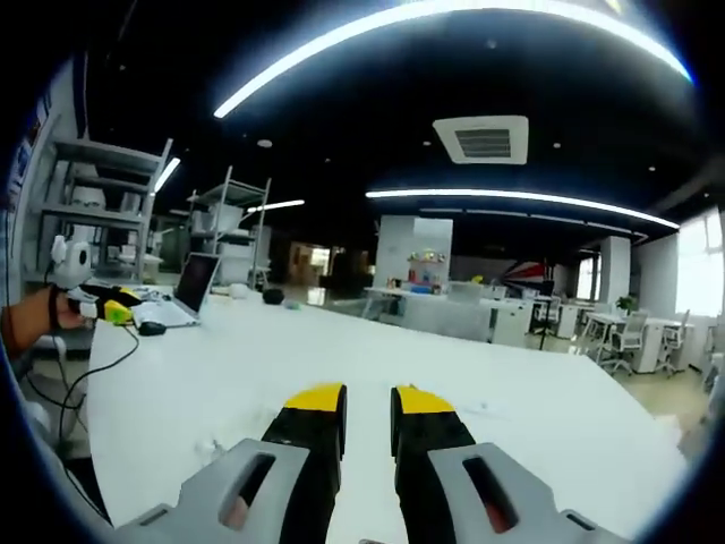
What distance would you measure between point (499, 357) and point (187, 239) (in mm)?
4183

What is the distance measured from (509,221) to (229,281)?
5389 millimetres

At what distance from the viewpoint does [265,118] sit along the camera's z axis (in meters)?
2.21

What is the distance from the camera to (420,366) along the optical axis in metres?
0.64

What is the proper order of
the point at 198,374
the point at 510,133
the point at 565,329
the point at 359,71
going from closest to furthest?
the point at 198,374, the point at 359,71, the point at 510,133, the point at 565,329

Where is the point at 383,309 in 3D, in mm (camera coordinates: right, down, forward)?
(296, 697, 4599)

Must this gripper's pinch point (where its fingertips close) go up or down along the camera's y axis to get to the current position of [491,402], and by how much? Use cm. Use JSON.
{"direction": "down", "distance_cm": 22.5}

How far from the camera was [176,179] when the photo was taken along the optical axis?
3.63 meters

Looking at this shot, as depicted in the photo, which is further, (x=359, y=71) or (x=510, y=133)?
(x=510, y=133)

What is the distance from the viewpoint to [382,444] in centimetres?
29.2

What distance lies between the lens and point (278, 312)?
1121 mm

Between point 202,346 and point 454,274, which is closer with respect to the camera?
point 202,346

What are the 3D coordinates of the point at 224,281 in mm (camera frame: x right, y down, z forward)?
(-1604, 86, 2342)

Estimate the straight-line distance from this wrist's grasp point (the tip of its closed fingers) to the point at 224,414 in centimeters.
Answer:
33.9

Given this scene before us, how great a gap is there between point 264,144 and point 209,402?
11.353ft

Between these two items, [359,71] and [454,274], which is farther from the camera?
[454,274]

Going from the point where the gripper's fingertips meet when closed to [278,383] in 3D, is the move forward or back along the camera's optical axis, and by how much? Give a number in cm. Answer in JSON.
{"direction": "forward", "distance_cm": 31.3}

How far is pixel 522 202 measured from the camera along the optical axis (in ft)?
11.93

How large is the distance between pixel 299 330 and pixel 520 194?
3721 millimetres

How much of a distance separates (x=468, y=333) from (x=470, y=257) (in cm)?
429.6

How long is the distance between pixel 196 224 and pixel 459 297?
3755 mm

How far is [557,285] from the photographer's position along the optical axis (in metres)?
4.09

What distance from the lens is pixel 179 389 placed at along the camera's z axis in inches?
11.90

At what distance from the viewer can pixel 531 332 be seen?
4066 mm

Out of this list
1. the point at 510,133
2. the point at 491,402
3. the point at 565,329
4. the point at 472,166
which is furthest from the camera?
the point at 565,329

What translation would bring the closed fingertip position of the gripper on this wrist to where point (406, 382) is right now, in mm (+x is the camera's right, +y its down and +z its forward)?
(80, 205, 401)

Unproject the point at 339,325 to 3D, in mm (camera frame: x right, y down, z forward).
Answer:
(-127, 228, 1030)
